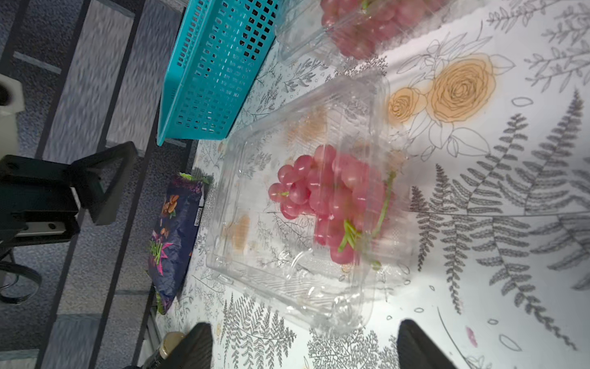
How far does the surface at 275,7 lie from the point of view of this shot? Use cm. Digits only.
39.9
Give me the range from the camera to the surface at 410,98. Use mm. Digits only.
193
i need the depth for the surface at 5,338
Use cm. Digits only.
55.1
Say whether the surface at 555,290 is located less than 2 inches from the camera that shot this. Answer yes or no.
no
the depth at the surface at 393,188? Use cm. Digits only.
18.9
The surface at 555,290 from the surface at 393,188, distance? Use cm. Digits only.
9.5
